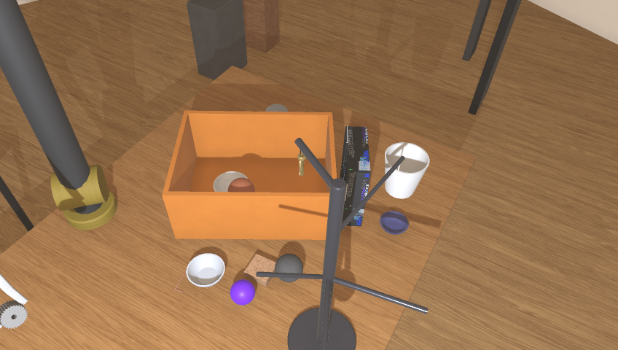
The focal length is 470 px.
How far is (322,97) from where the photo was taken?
2.68 meters

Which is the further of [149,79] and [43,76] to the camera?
[149,79]

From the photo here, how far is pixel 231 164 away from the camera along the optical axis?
1372 mm

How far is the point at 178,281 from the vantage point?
1113 mm

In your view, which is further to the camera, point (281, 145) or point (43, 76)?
point (281, 145)

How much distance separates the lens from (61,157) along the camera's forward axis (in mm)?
1057

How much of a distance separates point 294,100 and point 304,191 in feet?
1.33

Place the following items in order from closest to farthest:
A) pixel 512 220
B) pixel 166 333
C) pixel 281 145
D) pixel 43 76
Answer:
pixel 43 76, pixel 166 333, pixel 281 145, pixel 512 220

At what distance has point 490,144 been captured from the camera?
2.44 meters

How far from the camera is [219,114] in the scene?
1.27 m

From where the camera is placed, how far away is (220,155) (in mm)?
1384

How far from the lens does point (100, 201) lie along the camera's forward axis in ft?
3.84

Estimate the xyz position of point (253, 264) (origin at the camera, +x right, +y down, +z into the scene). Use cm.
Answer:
(-13.3, 21.2, 112.3)

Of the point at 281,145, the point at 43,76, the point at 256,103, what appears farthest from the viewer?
the point at 256,103

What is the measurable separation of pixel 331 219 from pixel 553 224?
1.77 m

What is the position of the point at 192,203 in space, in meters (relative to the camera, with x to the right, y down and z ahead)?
(-0.269, 0.067, 1.093)

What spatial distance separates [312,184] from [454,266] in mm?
916

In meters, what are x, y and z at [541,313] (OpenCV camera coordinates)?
(0.887, 0.531, 1.804)

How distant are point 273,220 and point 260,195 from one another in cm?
9.5

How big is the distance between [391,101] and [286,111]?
1444 millimetres

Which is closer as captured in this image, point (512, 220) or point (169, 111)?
point (512, 220)

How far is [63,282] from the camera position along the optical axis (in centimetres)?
110.2

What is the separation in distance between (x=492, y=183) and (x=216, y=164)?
1.45 m
